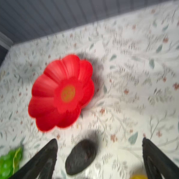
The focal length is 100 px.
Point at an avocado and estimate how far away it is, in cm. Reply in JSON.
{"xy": [81, 156], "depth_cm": 22.7}
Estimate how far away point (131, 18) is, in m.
0.406
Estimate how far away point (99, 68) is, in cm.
36.8
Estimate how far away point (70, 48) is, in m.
0.465
